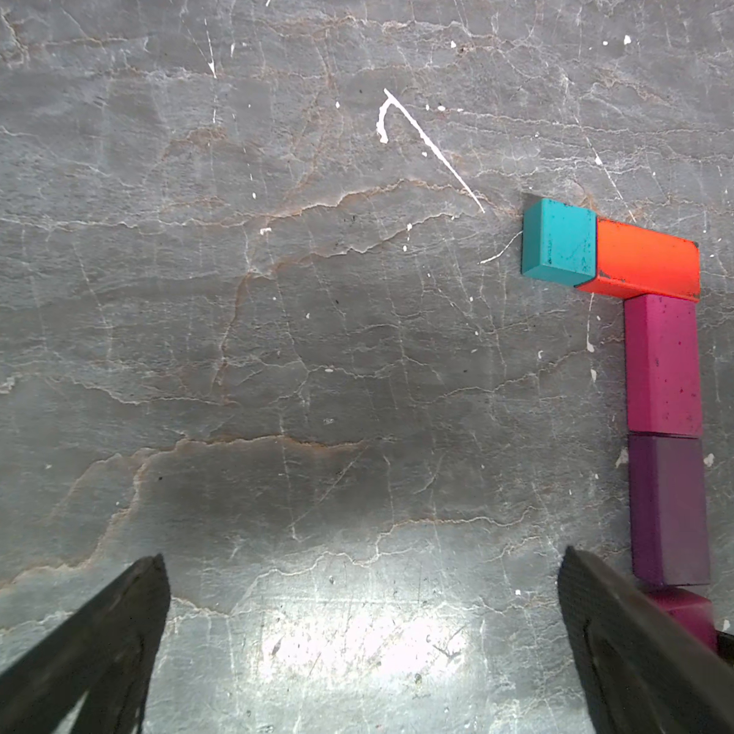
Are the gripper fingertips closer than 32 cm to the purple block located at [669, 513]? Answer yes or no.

yes

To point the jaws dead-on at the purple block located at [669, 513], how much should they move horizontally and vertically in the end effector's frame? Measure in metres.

You'd move 0.135 m right and 0.054 m down.

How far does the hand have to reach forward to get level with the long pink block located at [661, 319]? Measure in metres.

Close to 0.117 m.

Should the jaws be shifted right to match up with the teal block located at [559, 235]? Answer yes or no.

yes

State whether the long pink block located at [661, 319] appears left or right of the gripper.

My answer: right.

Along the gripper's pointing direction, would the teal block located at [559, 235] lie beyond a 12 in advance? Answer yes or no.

no

